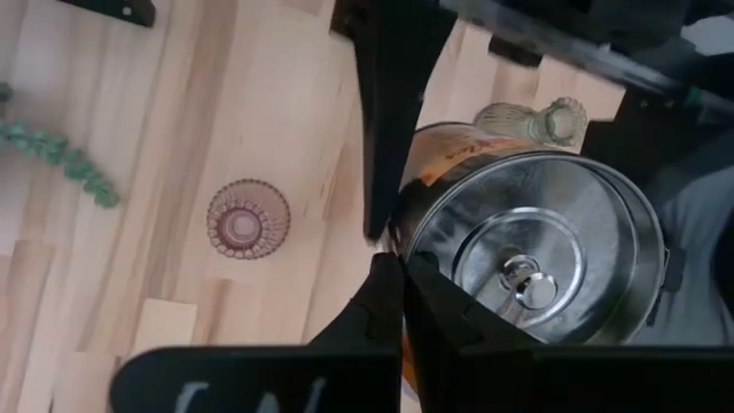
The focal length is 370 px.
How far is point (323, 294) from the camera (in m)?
0.343
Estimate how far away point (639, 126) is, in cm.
13.9
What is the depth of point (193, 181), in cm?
31.1
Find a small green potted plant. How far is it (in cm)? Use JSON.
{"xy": [44, 145], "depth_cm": 27.5}
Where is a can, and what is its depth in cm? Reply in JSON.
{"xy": [536, 225], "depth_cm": 11.0}
